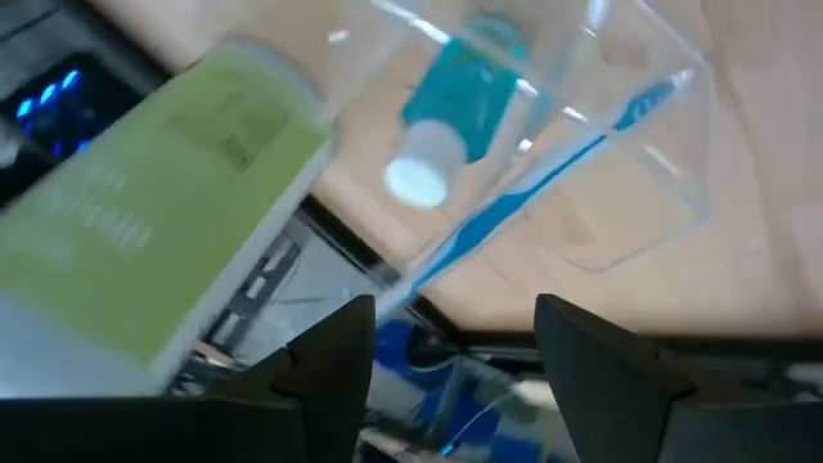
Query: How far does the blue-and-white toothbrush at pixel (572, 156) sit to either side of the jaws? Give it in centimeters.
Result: For the blue-and-white toothbrush at pixel (572, 156): 7.7 cm to the right.
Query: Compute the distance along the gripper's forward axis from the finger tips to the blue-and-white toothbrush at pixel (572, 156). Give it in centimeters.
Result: I'd say 13.5 cm.
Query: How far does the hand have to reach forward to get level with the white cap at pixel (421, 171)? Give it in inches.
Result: Roughly 1.7 in ahead of the tips.
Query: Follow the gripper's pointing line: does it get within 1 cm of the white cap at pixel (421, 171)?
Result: no
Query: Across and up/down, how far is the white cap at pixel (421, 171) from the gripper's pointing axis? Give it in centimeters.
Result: The alignment correction needed for the white cap at pixel (421, 171) in the end effector's frame is 0.8 cm to the left and 2.8 cm up.
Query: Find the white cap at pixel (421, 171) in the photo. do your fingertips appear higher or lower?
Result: In the photo, the fingertips appear lower than the white cap at pixel (421, 171).
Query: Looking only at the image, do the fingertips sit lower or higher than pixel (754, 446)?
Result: The fingertips are higher in the image.
